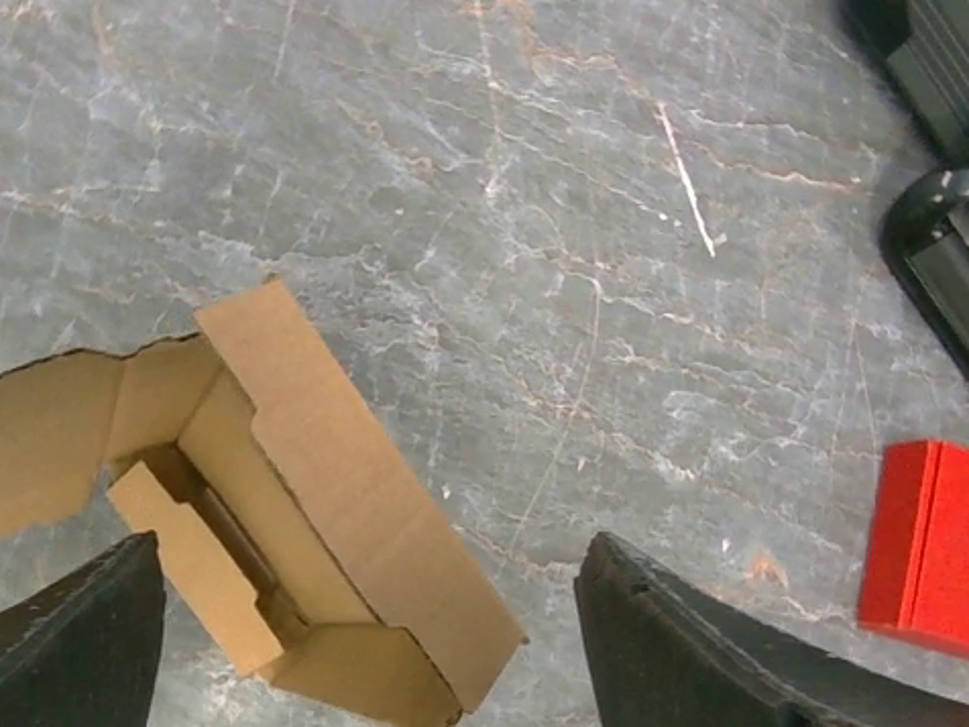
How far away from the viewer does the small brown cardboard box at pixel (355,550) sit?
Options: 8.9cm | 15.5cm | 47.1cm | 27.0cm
15.5cm
